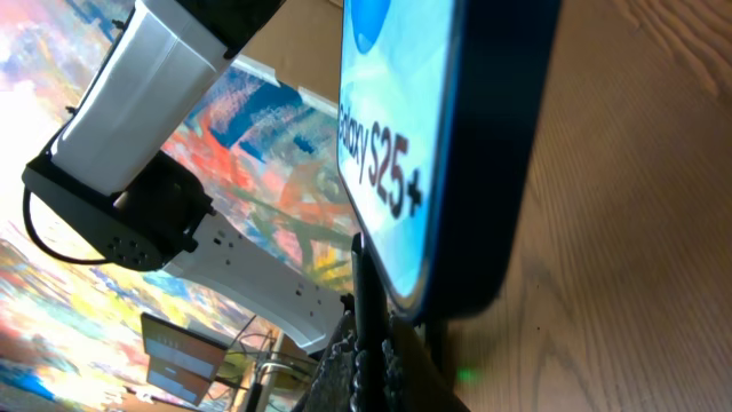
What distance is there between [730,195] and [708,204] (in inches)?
0.51

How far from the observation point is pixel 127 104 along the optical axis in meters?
0.243

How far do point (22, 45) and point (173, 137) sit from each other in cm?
39.2

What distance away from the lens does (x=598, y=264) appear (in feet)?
1.089

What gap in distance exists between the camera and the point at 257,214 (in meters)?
1.237

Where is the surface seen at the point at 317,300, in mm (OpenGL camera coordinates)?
(-51, -110, -423)

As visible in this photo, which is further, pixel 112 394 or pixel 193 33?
pixel 112 394

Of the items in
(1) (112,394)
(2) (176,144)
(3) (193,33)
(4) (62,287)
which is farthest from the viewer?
(1) (112,394)

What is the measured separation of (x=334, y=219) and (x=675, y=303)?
0.995m

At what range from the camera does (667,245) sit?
11.15 inches

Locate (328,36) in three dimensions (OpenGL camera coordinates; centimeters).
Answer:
(-7.2, 35.7, -78.5)

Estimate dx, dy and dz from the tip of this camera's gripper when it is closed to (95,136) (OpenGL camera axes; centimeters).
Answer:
(-18.9, 8.3, -16.6)

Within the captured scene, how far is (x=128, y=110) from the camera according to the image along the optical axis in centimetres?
24.5

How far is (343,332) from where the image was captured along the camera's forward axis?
0.082 m

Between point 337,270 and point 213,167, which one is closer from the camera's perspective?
point 213,167

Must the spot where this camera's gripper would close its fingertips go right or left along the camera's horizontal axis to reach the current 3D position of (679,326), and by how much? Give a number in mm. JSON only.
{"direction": "right", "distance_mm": 219}

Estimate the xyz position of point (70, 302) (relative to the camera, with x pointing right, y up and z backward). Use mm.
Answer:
(-1556, -524, -1955)

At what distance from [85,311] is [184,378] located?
64.6cm

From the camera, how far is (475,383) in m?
0.417

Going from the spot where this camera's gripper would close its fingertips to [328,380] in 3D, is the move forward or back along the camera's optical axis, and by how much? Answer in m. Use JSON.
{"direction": "back", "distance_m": 0.031}

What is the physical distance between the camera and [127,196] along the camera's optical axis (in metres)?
0.308

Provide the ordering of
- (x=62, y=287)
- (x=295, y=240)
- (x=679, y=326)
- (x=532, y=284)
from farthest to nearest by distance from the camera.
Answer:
(x=62, y=287) > (x=295, y=240) > (x=532, y=284) > (x=679, y=326)

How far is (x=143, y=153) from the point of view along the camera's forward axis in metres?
0.275

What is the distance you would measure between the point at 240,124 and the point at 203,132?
124 mm

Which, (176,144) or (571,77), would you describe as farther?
(176,144)

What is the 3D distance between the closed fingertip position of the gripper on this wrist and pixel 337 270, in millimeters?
1319

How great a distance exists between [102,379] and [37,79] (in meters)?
2.625
